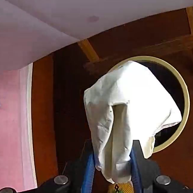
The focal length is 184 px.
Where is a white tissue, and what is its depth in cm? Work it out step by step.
Position in the image: (130, 111)
Endpoints: (93, 147), (164, 87)
Span in pixels = √((164 - 93)² + (147 - 87)²) = 93 px
Real span ≈ 5.9 cm
Distance = focal length · real span / span in pixels = 184 · 5.9 / 93 = 11.7 cm
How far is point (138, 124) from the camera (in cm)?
11.0
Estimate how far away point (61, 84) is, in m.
0.778
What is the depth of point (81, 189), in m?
0.073
